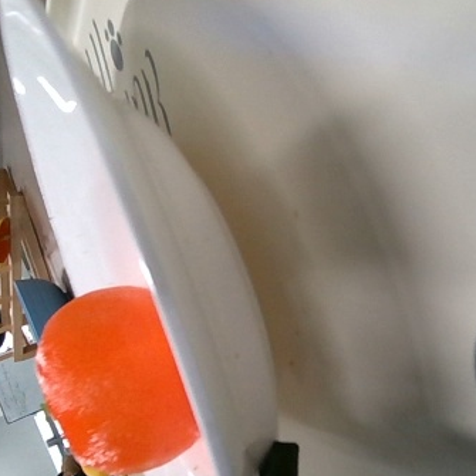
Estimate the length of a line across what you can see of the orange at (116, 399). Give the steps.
Actual size ≈ 6.6 cm
Opposite edges: (81, 296), (142, 472)
Size in pixels = √((142 - 81)² + (472 - 296)²) = 186 px
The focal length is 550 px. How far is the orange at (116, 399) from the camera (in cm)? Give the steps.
Depth = focal length × actual size / size in pixels = 550 × 6.6 / 186 = 19.5 cm
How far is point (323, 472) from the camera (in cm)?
18.6
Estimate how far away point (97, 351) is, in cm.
18.3
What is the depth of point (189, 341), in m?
0.106
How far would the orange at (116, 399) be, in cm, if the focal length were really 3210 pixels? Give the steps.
Depth = focal length × actual size / size in pixels = 3210 × 6.6 / 186 = 113.9 cm
